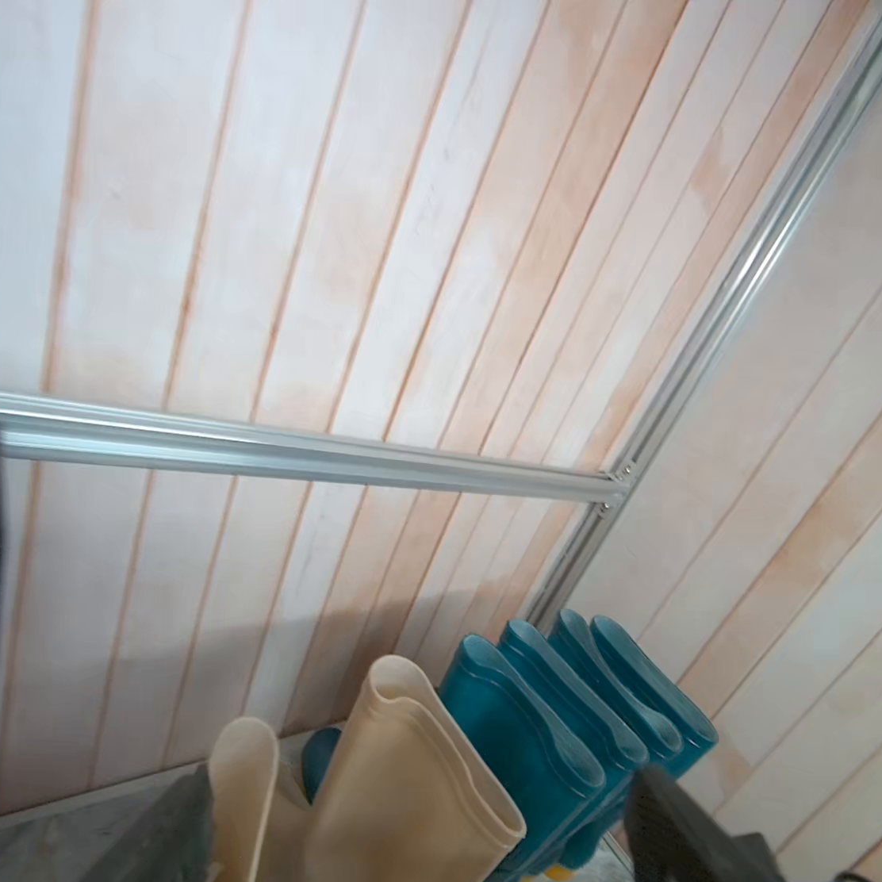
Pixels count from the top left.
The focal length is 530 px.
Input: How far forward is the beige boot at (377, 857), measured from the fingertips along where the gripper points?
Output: 16.5 cm
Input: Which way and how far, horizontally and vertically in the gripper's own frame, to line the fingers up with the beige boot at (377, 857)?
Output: left: 3.0 cm; down: 30.4 cm
